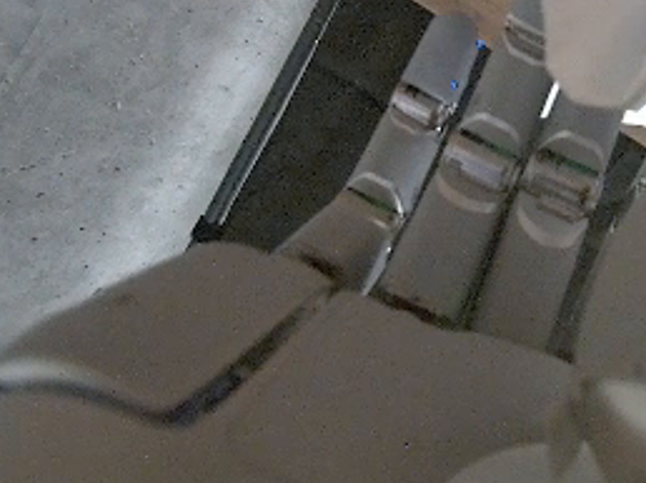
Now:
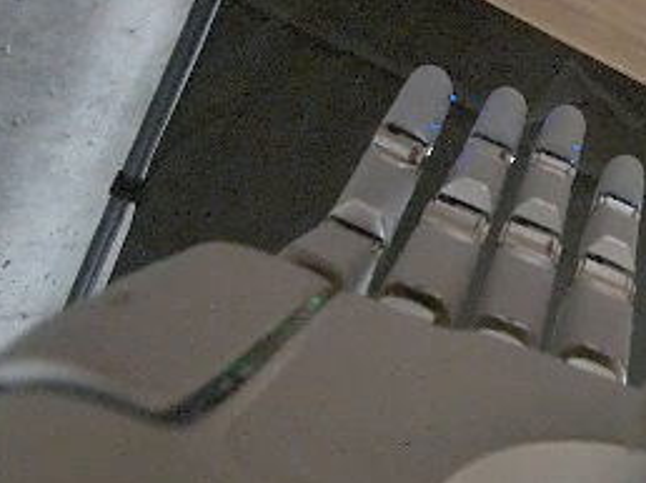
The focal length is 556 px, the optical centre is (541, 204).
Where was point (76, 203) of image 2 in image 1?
[162, 240]
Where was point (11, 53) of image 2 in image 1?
[121, 108]
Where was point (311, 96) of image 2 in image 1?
hidden
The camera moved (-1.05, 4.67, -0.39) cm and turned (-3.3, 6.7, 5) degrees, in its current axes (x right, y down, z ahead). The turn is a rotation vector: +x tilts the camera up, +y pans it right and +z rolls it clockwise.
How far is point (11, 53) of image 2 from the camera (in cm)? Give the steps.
In image 1: (121, 108)
Lens distortion: small, but non-square pixels can throw off triangulation
Depth by eye ≈ 49.7 cm
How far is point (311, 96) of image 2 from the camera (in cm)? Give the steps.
In image 1: hidden, so can't triangulate
Depth by eye ≈ 57.7 cm
